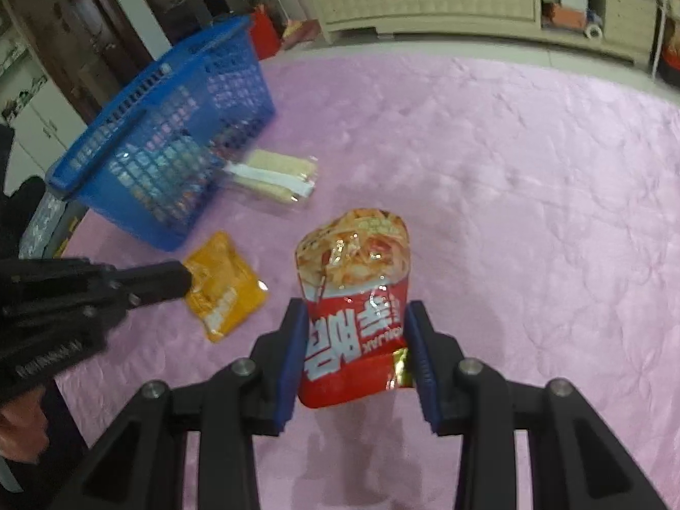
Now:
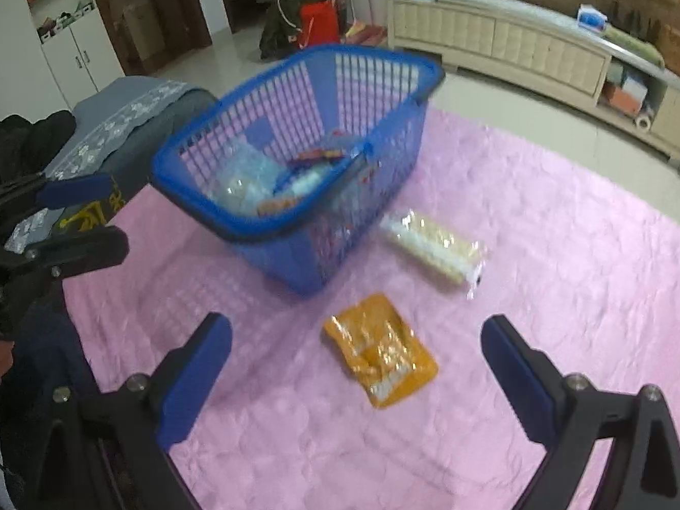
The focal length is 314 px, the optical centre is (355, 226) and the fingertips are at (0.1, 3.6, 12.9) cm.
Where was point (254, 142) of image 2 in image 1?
[138, 142]
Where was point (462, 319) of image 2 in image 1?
[294, 235]
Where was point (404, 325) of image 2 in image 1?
[237, 255]
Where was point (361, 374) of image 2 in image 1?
[198, 309]
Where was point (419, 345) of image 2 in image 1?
[250, 271]
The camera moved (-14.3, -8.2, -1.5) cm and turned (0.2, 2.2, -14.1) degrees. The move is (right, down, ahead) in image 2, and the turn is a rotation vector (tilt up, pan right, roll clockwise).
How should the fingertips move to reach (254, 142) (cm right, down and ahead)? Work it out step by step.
Same point in image 1: (138, 142)
Lens distortion: too large to triangulate
Depth ≈ 32.7 cm
Right of the camera ≈ -11.2 cm
Down from the camera ≈ -9.4 cm
From the fingertips = (right, down, depth) - fingertips = (-11.2, -9.4, 32.7) - (0.1, 3.6, 12.9) = (-11.3, -13.0, 19.8) cm
Between the fingers? no
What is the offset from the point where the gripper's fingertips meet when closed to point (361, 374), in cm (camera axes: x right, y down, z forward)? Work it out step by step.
Same point in image 1: (198, 309)
Lens distortion: too large to triangulate
Depth ≈ 21.5 cm
Right of the camera ≈ 0.4 cm
Down from the camera ≈ 11.0 cm
From the fingertips = (right, down, depth) - fingertips = (0.4, 11.0, 21.5) - (0.1, 3.6, 12.9) = (0.3, 7.4, 8.6) cm
Between the fingers? no
